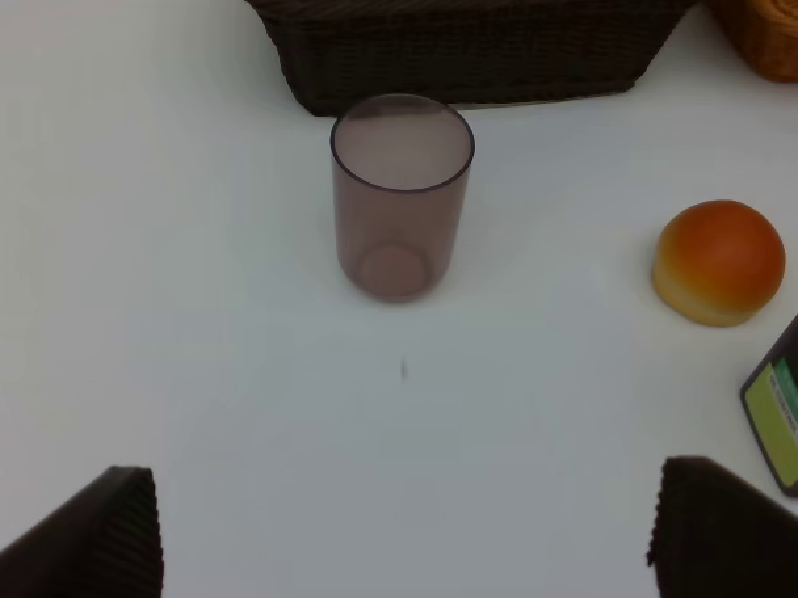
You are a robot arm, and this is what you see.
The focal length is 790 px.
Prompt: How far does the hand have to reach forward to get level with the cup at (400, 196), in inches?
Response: Something like 9.4 inches.

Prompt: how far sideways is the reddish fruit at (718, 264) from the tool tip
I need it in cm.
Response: Around 16.6 centimeters right.

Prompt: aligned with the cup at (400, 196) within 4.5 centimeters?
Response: yep

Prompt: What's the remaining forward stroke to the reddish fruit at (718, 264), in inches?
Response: Roughly 10.8 inches ahead of the tips.

